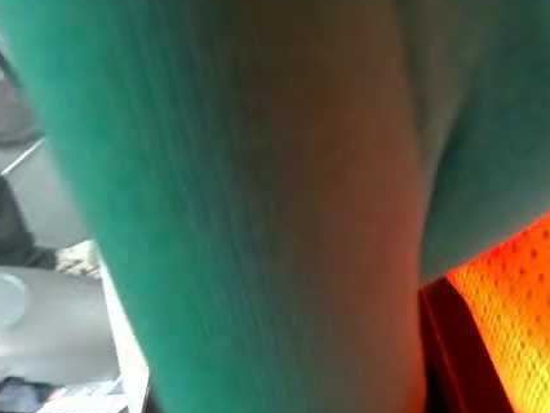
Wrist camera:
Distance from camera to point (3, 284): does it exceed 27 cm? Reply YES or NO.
YES
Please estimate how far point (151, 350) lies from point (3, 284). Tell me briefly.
Close to 35.7 cm.
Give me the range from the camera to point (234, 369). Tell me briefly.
Approximately 5.4 cm.
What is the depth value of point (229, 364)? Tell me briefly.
Somewhere near 5.4 cm.
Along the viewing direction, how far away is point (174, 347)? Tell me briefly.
Estimated at 5.5 cm.
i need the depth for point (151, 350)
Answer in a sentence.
The camera is 5.7 cm from point (151, 350).
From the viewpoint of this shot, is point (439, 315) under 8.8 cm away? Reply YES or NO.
YES
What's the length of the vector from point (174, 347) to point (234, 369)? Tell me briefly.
roughly 0.7 cm
